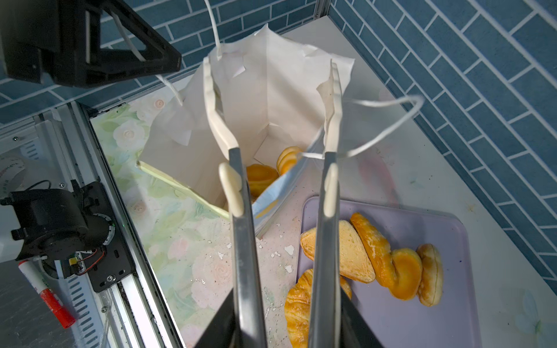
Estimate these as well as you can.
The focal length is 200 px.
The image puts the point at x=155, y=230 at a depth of 40.9 cm.
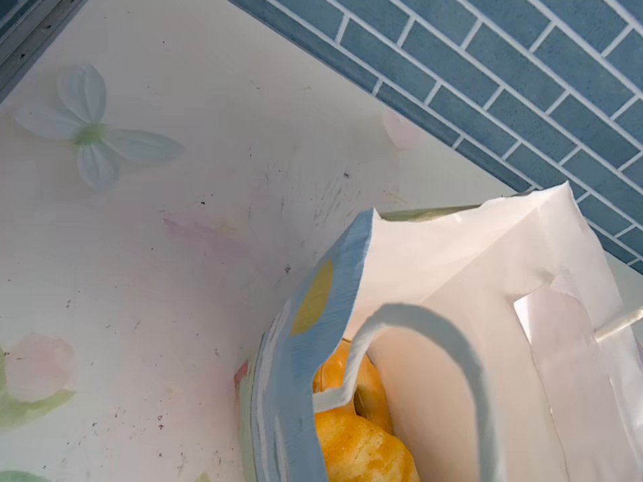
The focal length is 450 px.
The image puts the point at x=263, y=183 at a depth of 49.0 cm.
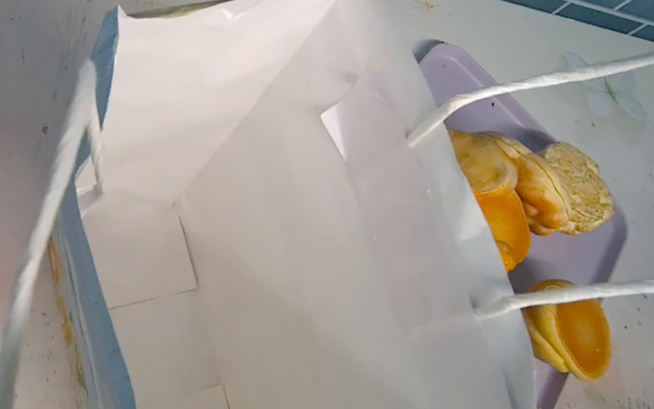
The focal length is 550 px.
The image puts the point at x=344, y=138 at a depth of 25.3 cm.
